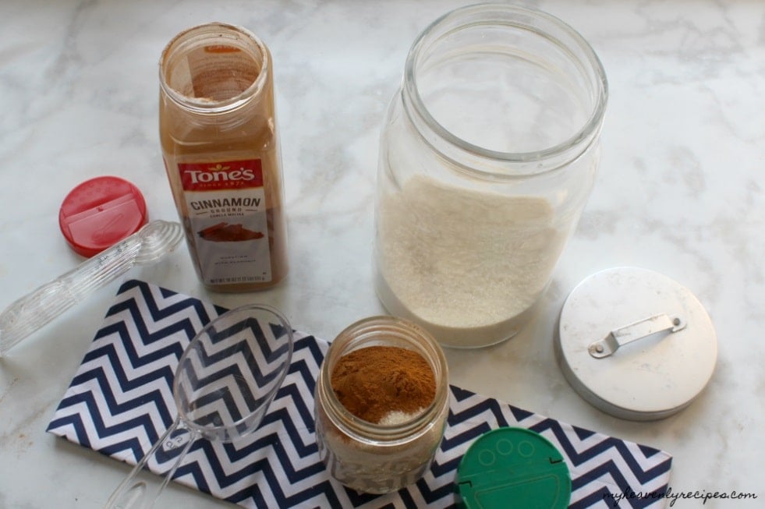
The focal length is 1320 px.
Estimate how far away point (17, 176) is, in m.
0.91
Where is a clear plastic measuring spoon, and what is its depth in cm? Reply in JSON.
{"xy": [217, 391], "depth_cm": 82.9}
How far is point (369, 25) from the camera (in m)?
0.98
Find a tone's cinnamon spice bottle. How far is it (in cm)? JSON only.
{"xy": [224, 154], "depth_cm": 75.5}
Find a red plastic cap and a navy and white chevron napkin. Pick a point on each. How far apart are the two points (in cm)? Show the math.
Red plastic cap: pixel (101, 214), depth ≈ 88.7 cm
Navy and white chevron napkin: pixel (286, 434), depth ≈ 83.0 cm
Gap in the image plane ≈ 19.0 cm
Depth gap = 88.7 - 83.0 = 5.7 cm
Straight-line distance = √(gap in the image plane² + depth gap²) = √(19.0² + 5.7²) = 19.8 cm
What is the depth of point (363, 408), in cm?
76.0
